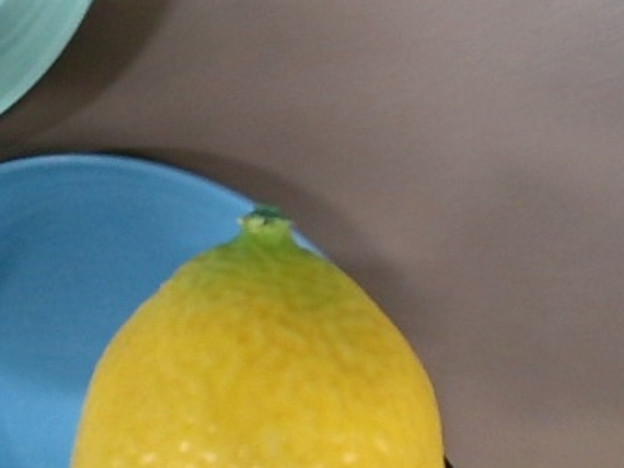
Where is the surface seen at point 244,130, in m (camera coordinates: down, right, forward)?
(-0.034, -0.022, 0.235)

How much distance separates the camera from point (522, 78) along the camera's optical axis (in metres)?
0.221

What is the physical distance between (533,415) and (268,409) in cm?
18.7

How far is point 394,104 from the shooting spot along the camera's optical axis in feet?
0.746

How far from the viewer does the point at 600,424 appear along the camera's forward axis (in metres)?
0.262

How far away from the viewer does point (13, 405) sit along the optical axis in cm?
28.0

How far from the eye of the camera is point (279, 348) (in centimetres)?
10.8

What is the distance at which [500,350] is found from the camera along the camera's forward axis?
10.06 inches

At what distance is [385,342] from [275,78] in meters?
0.131

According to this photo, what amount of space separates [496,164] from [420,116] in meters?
0.030

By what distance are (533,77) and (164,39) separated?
117 millimetres

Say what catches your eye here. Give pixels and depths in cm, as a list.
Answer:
- small oval yellow dimpled lemon [253, 435]: 10.0 cm

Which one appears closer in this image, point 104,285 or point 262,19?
point 262,19

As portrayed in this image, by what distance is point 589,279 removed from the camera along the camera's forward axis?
0.243 meters

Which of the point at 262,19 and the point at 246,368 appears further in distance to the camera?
the point at 262,19

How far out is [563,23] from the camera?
213mm

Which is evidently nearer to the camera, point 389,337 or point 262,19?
point 389,337

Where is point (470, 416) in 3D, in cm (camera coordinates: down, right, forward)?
(6.6, 5.8, 26.6)
